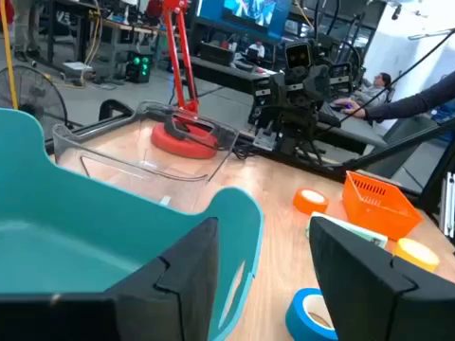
(1) Straight-line distance, gripper fingertips to the orange tape seen at (311, 202)? I need it in cm. Roughly is fine. Number only.
Solution: 44
